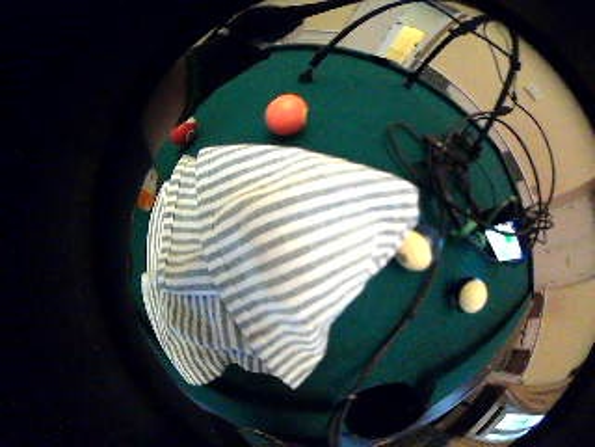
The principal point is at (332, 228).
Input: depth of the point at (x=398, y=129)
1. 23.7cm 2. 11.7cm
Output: 1
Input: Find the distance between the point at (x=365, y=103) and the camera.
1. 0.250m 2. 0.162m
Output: 1
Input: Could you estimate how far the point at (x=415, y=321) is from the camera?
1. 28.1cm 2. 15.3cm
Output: 2
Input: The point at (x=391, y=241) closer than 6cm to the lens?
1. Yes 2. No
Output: 2
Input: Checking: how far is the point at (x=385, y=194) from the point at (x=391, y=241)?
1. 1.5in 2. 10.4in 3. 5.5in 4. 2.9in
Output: 1
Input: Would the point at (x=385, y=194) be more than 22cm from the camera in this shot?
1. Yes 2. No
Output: 2
